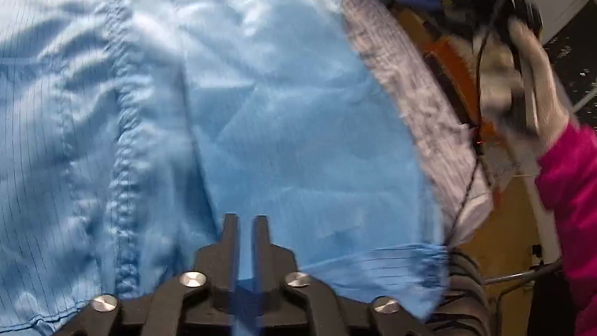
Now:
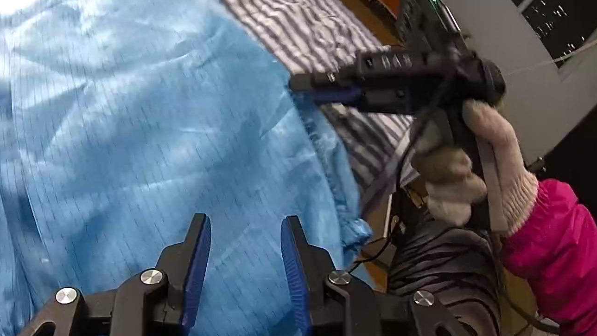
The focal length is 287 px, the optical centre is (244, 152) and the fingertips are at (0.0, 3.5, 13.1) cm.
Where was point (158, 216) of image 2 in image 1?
[316, 220]
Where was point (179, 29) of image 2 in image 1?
[335, 64]
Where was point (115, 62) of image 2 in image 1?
[281, 74]
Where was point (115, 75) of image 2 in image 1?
[281, 86]
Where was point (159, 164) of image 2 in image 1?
[320, 176]
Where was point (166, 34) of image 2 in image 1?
[324, 65]
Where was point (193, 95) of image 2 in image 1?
[348, 127]
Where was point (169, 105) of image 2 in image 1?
[328, 128]
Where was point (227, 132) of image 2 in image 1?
[374, 166]
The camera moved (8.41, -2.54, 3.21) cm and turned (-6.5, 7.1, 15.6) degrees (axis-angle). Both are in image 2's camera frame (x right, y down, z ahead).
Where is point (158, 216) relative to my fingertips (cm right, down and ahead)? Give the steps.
Same point in image 1: (316, 220)
Lens distortion: small
Corrected for the turn = (316, 220) rotated by (6.5, -7.1, -15.6) degrees = (289, 169)
Parallax in x = 289 - 158 = 131 px
Pixels from centre = 289 - 244 = 45 px
Depth = (focal length * move right - pixels from centre * move ahead) / parallax = (287 * 8.41 - 45 * 3.21) / 131 = (2413.67 - 144.45) / 131 = 2269.22 / 131 = 17.3 cm
Right of the camera ~ -5.4 cm
Down from the camera ~ 4.1 cm
From the fingertips = (right, down, depth) - fingertips = (-5.4, 4.1, 17.3) - (0.0, 3.5, 13.1) = (-5.4, 0.6, 4.2) cm
If I closed now, would that point be between the fingertips? no
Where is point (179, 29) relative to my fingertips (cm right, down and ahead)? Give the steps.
Same point in image 1: (335, 64)
Lens distortion: too large to triangulate
Estimated depth ~ 22.9 cm
Right of the camera ~ -5.7 cm
Down from the camera ~ -10.8 cm
From the fingertips = (right, down, depth) - fingertips = (-5.7, -10.8, 22.9) - (0.0, 3.5, 13.1) = (-5.7, -14.3, 9.8) cm
If I closed now, would that point be between the fingertips? no
